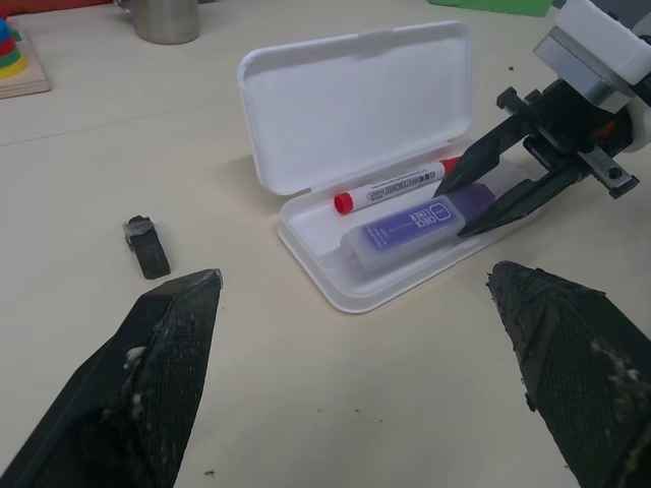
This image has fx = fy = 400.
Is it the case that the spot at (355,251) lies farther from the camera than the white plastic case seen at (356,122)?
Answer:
no
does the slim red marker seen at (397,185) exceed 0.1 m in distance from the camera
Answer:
yes
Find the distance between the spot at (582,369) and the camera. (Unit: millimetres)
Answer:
68 mm
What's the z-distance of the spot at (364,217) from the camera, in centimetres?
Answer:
28 cm
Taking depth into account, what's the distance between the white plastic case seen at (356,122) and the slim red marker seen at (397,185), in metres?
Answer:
0.05 m
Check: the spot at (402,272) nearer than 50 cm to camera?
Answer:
yes
